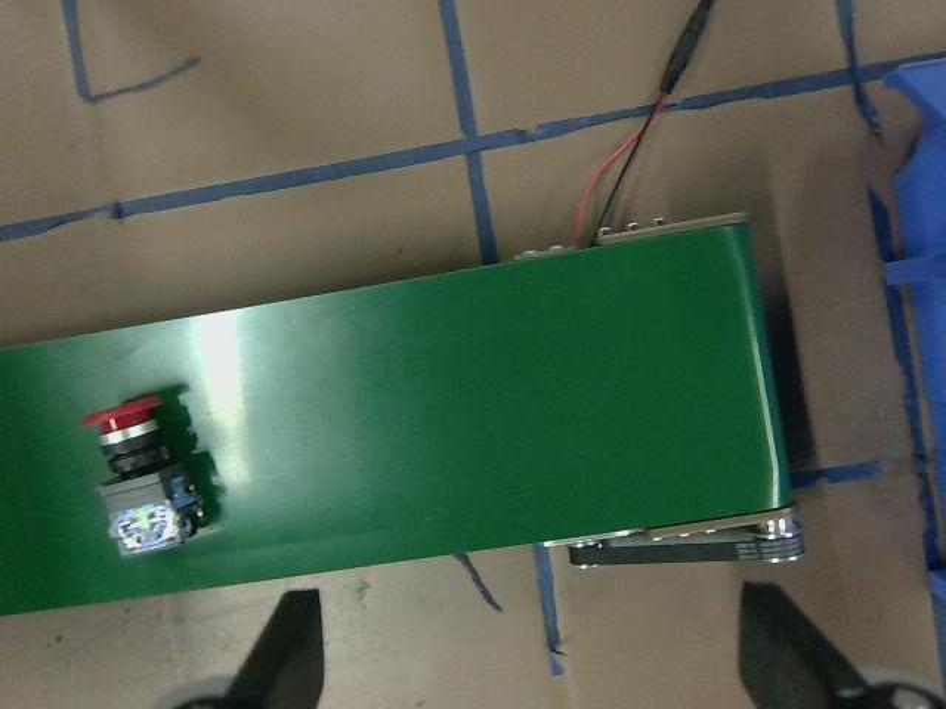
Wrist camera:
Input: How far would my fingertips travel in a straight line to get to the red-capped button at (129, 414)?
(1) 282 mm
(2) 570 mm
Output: (1)
